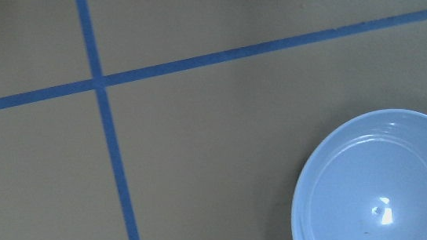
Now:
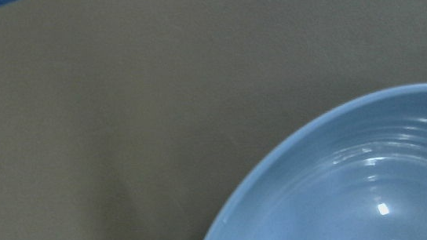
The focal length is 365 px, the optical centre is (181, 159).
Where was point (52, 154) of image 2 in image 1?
[253, 112]
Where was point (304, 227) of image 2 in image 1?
[353, 164]
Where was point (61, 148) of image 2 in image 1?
[256, 111]
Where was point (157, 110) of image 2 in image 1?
[297, 102]
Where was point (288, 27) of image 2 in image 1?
[357, 76]
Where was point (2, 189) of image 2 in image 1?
[231, 123]
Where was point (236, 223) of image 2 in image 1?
[323, 158]
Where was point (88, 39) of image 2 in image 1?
[275, 69]
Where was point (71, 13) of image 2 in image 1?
[271, 58]
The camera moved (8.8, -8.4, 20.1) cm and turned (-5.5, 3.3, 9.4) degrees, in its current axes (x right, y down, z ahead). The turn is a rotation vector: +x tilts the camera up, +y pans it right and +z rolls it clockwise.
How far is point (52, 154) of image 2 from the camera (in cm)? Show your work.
Match in image 1: (253, 112)
Lens distortion: small
With the camera's turn undone = (253, 112) rotated by (5.5, -3.3, -9.4) degrees = (221, 67)
Parallax in x = 221 − 52 = 169 px
Pixels from centre = 221 − 181 = 40 px
Depth = (focal length × move right − pixels from centre × move ahead) / parallax = (365 × 8.8 − 40 × 20.1) / 169 = (3212 − 804) / 169 = 2408 / 169 = 14.2 cm
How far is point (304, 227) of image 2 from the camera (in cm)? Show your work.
Match in image 1: (353, 164)
Lens distortion: small
With the camera's turn undone = (353, 164) rotated by (5.5, -3.3, -9.4) degrees = (325, 103)
Parallax in y = 103 − 227 = -124 px
Pixels from centre = 103 − 159 = -56 px
Depth = (focal length × move down − pixels from centre × move ahead) / parallax = (365 × (-8.4) − (-56) × 20.1) / (-124) = (-3066 − (-1125.6)) / (-124) = -1940.4 / (-124) = 15.6 cm
